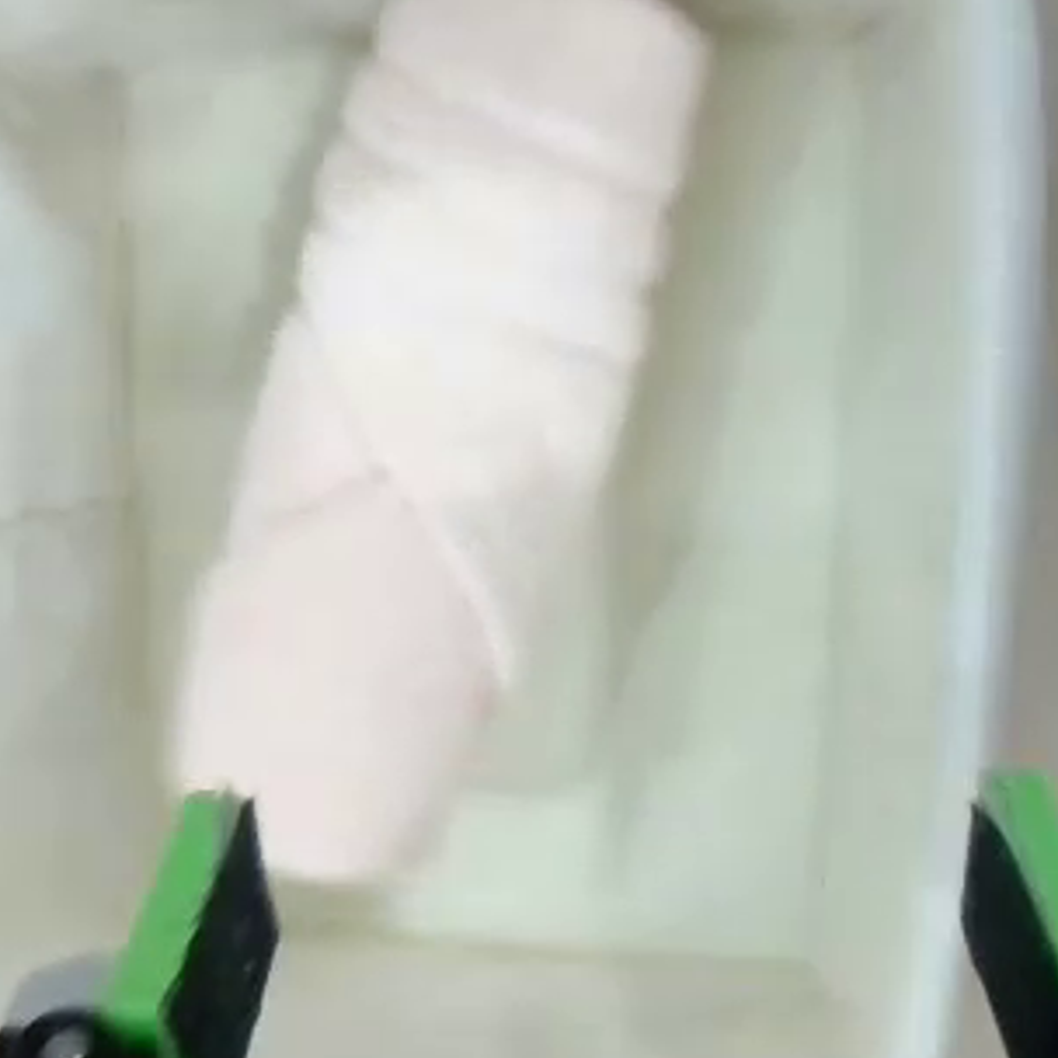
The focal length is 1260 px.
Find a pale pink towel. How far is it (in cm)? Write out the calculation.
Pixel: (468, 328)
Endpoints: (271, 366), (605, 463)
Span in the image = sqrt((605 - 271)^2 + (463 - 366)^2) = 348 px
True span ≈ 7.7 cm
Depth = focal length * true span / span in the image = 1260 * 7.7 / 348 = 27.9 cm
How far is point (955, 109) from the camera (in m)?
0.19
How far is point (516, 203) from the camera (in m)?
0.26
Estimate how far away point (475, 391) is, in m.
0.27
